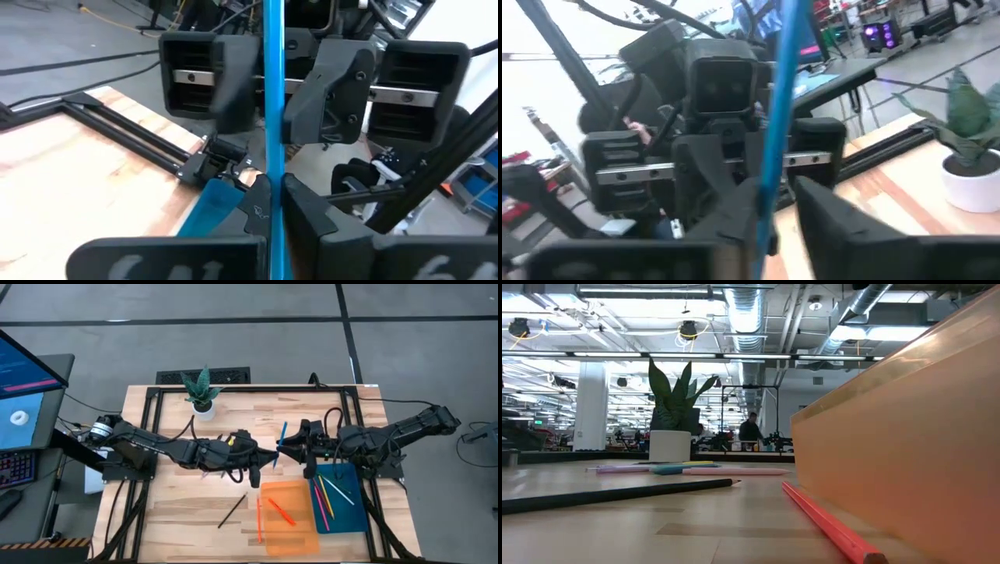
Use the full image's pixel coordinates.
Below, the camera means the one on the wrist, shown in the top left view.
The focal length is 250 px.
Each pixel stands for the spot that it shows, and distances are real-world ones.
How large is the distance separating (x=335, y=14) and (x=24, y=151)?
54.8 centimetres

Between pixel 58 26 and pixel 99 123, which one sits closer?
pixel 99 123

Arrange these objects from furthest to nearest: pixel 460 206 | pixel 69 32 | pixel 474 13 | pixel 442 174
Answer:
1. pixel 460 206
2. pixel 474 13
3. pixel 69 32
4. pixel 442 174

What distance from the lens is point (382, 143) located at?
0.159 meters

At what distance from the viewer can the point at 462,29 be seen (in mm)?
3376

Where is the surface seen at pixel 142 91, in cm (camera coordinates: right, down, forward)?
(-114.0, -53.4, 263.2)

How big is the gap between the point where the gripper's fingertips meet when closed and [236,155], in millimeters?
416

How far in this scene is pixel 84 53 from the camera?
2745 millimetres

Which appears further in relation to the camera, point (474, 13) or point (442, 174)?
point (474, 13)

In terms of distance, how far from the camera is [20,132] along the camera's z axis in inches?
18.56

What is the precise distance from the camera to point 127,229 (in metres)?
0.416

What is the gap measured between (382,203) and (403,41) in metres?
0.452

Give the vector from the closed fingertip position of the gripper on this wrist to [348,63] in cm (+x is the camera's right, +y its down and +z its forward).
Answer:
(4.1, -6.1, 2.3)

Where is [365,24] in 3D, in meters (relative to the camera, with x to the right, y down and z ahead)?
(0.095, -0.099, 0.209)

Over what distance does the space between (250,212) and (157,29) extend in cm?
506.9

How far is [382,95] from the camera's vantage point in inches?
5.98

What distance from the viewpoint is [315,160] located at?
3.077m

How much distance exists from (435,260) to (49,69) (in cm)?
290.1

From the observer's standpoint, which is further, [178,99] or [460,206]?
[460,206]

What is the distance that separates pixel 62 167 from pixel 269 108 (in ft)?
1.660

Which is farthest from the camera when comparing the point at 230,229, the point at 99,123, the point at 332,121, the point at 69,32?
the point at 69,32

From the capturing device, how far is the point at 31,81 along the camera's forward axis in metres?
1.967

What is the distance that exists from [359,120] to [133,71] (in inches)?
127.66

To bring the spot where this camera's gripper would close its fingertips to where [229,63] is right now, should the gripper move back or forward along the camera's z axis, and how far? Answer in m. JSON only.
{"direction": "forward", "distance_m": 0.031}

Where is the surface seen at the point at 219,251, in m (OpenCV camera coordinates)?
(-0.004, 0.016, 0.036)

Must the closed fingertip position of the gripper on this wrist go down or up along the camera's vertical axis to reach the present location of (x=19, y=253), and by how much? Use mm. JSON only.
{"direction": "down", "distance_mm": 126}

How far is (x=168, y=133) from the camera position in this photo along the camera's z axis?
2.246ft
